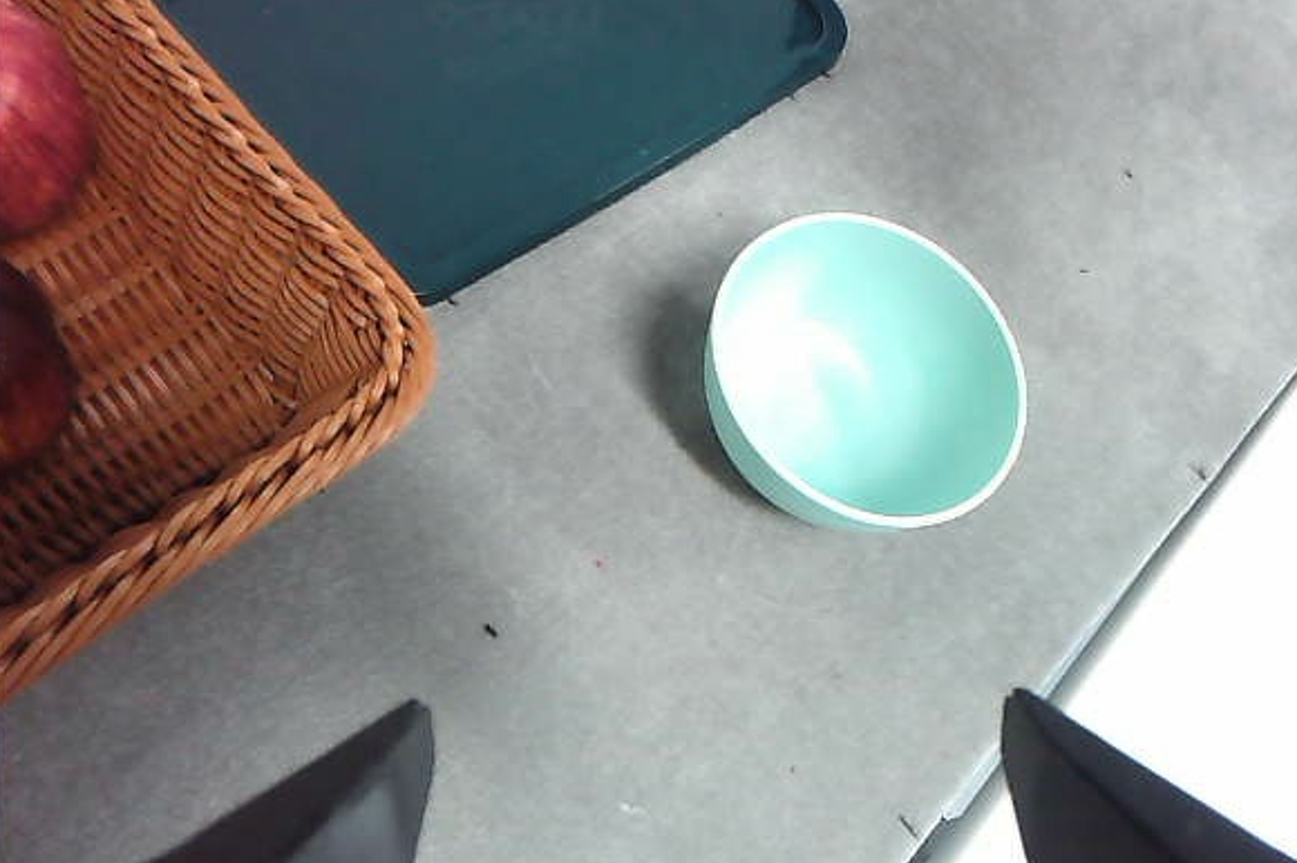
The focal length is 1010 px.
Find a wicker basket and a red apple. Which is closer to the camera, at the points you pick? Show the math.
Wicker basket: pixel (249, 345), depth ≈ 32.9 cm
Red apple: pixel (41, 148), depth ≈ 28.1 cm
Depths: 28.1 < 32.9
Closer to the camera: red apple
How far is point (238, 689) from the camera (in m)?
0.303
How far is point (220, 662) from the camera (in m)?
0.304
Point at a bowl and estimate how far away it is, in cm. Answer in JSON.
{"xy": [866, 387], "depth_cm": 41.6}
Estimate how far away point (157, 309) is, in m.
0.325
